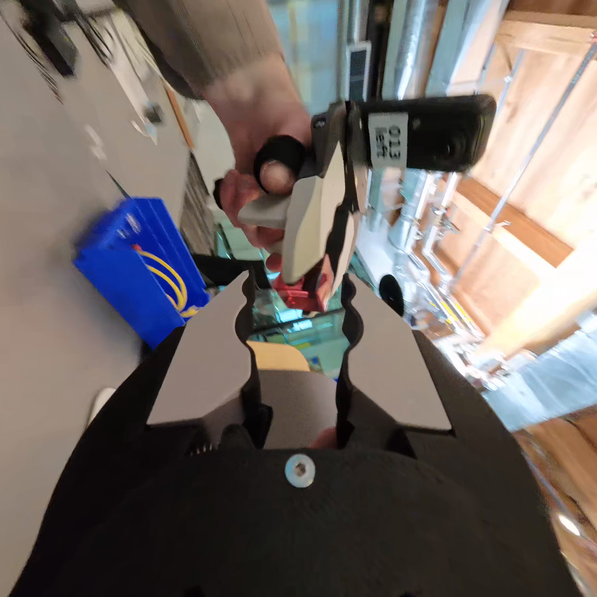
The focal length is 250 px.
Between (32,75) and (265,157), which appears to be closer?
(265,157)

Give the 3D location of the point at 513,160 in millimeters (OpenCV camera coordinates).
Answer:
(2030, -1302, 2365)

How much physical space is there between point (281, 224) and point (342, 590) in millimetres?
129

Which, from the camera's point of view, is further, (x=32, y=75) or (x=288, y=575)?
(x=32, y=75)

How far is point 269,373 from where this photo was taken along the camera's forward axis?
475 mm

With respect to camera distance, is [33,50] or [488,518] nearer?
[488,518]

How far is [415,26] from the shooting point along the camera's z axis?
2.314 metres

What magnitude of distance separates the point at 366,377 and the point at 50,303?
17.12 inches

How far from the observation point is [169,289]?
26.43 inches

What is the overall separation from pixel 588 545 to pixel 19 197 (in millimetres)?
3590

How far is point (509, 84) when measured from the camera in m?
2.188

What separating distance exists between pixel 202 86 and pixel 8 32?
0.448 meters

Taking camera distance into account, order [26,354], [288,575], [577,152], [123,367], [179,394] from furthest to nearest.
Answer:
[577,152] > [123,367] > [26,354] > [179,394] > [288,575]

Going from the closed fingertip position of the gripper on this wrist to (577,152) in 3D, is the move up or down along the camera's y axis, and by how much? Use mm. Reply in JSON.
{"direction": "up", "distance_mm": 1088}

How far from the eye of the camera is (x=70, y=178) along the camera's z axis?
1.390 feet

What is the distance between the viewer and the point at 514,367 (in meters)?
2.126

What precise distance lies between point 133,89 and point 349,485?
53.33 inches

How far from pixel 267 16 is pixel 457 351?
3.101 metres

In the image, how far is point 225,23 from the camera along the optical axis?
0.176m

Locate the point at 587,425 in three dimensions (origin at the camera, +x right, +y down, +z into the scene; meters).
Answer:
(2.611, 1.145, 2.263)

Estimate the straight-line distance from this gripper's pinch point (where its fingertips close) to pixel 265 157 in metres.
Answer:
0.069

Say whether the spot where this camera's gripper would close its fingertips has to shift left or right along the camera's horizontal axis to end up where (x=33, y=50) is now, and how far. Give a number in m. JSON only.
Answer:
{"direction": "left", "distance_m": 0.510}

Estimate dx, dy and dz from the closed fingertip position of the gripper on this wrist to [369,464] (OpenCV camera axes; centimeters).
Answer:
(1.4, 4.8, -10.2)

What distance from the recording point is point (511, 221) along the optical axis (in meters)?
2.350

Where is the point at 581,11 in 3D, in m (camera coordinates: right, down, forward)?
(1.925, -1.948, 1.701)

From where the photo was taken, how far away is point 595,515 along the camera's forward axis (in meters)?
2.003

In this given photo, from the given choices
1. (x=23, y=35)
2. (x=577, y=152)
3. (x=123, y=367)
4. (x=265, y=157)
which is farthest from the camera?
(x=577, y=152)
